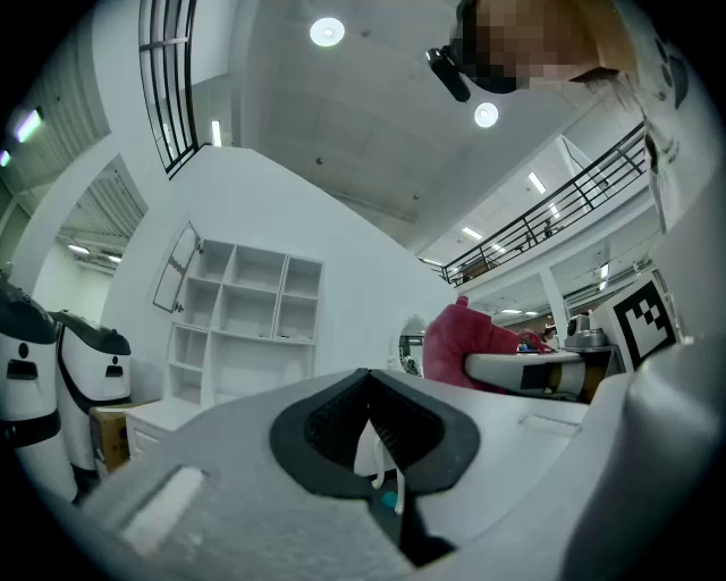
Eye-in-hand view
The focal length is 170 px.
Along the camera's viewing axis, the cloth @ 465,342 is 14.7 centimeters out.
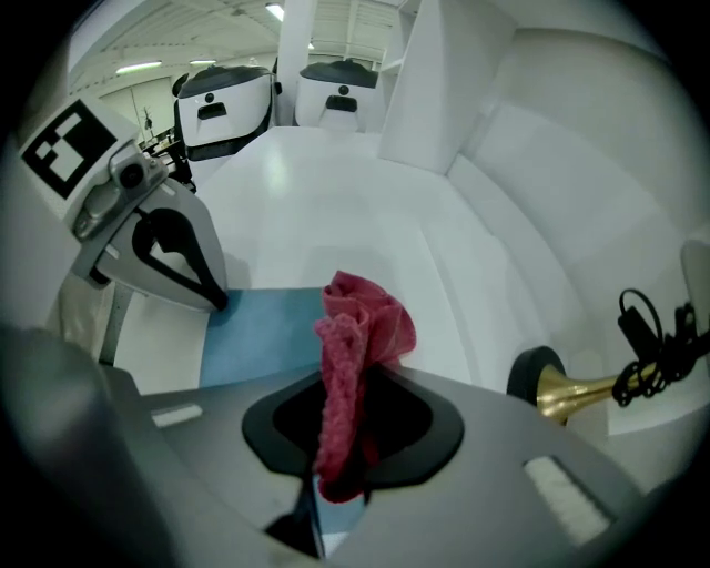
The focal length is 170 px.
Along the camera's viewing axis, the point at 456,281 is 19.6 centimeters out.
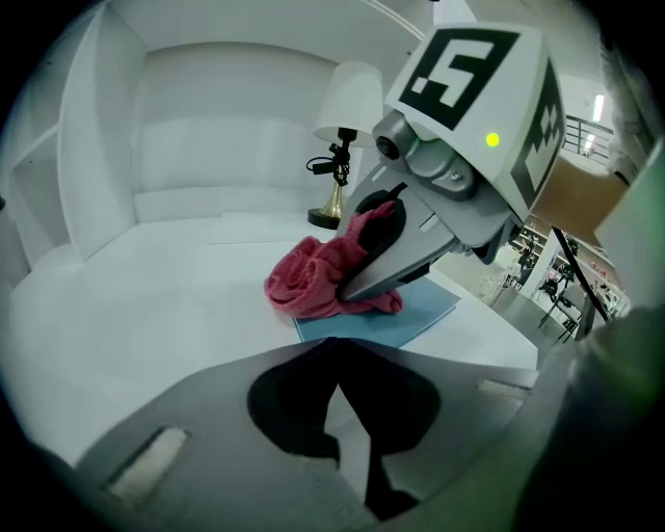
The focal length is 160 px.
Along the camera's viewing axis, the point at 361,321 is 14.0 centimeters out.
